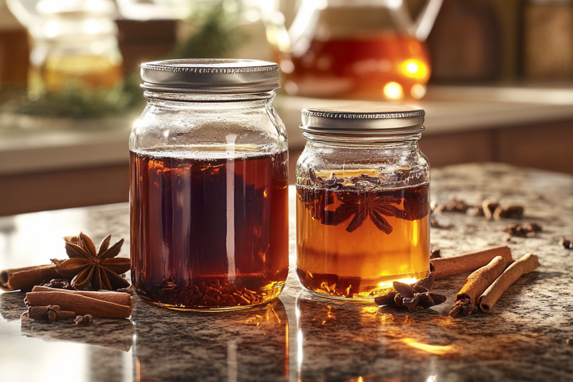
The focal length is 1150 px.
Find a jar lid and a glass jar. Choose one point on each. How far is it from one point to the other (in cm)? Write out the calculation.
Jar lid: at (209, 75), depth: about 55.5 cm
Glass jar: at (208, 186), depth: about 56.3 cm
Difference in the image plane: about 5.3 cm
Depth difference = 56.3 - 55.5 = 0.8 cm
Distance = sqrt(difference in the image plane^2 + depth difference^2) = sqrt(5.3^2 + 0.8^2) = 5.4 cm
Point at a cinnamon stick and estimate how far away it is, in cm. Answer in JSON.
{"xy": [83, 302], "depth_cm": 57.6}
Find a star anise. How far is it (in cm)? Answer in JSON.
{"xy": [94, 264], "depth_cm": 62.0}
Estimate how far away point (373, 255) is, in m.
0.576
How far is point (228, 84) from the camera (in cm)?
55.8
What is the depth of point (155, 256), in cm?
57.4
